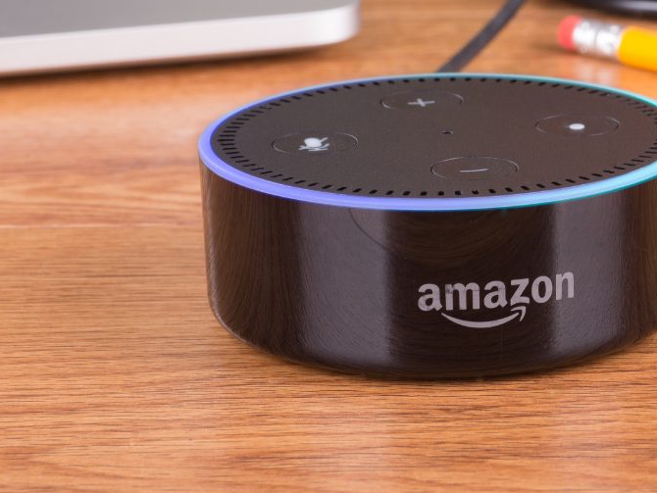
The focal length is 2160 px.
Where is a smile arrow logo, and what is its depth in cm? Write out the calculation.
Location: (490, 322)
Endpoints: (440, 315), (526, 315)
Apparent size = 526 − 440 = 86 px
Actual size ≈ 1.4 cm
Depth = focal length × actual size / apparent size = 2160 × 1.4 / 86 = 35.2 cm
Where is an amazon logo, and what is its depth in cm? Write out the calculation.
Location: (493, 298)
Endpoints: (417, 305), (574, 290)
Apparent size = √((574 − 417)² + (305 − 290)²) = 158 px
Actual size ≈ 2.6 cm
Depth = focal length × actual size / apparent size = 2160 × 2.6 / 158 = 35.5 cm
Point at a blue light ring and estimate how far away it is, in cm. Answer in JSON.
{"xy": [439, 200], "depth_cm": 35.1}
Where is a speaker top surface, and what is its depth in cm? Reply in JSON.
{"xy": [446, 140], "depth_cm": 38.2}
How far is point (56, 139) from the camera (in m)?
0.494
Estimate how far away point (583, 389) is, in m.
0.367
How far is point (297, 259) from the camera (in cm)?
35.8
